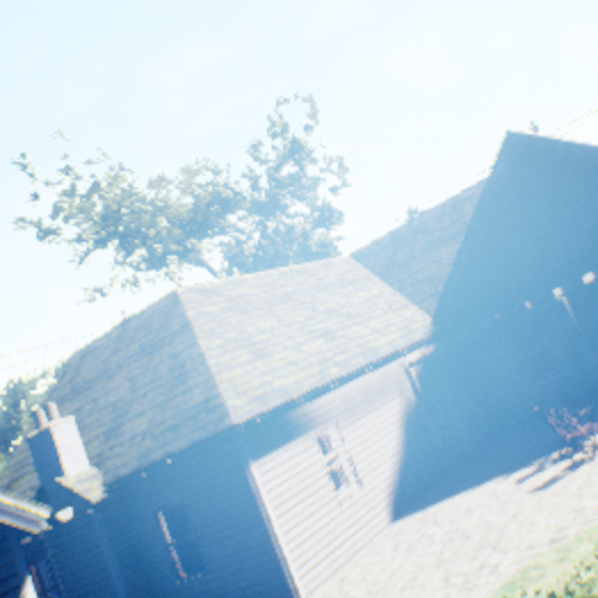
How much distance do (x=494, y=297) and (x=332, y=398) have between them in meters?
7.05

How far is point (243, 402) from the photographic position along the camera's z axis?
15830 millimetres

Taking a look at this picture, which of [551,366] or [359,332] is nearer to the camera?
[359,332]

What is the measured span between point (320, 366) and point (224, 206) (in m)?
27.6

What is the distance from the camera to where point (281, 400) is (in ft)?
53.1

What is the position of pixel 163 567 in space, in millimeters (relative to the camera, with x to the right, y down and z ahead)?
(-2799, 5561, 17009)

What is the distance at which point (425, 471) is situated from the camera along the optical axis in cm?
1949

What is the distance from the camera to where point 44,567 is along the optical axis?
2007 cm

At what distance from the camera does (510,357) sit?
22067mm

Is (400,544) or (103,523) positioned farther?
(103,523)

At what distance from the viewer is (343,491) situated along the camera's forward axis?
685 inches

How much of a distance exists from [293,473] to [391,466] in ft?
11.6

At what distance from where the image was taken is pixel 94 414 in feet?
68.0

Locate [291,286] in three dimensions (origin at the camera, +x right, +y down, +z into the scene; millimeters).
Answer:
(-176, -552, 24904)

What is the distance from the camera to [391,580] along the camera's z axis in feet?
43.6

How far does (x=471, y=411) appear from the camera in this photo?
885 inches

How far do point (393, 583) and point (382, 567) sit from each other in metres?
1.34

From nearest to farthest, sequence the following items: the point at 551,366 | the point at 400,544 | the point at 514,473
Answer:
the point at 400,544, the point at 514,473, the point at 551,366

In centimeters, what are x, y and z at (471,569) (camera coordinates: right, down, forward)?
(270, 405, 1180)

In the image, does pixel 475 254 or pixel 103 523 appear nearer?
pixel 103 523

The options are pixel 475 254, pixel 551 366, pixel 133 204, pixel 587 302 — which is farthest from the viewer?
pixel 133 204

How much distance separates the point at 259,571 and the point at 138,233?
33.2 metres

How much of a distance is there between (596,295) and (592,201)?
2.65 metres
